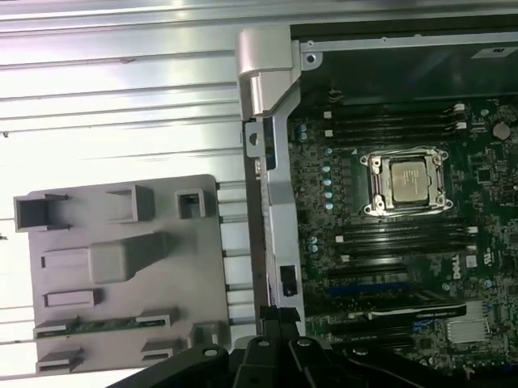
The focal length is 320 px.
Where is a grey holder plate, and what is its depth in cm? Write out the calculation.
Location: (82, 234)
Opposite edges: (32, 284), (223, 265)
Span in pixels = √((223 - 32)² + (284 - 265)²) = 192 px
Actual span ≈ 21.6 cm
Distance from the camera = focal length · actual span / span in pixels = 320 · 21.6 / 192 = 36.0 cm
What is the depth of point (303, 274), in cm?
35.6
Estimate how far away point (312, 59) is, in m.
0.217
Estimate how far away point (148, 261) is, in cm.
29.5
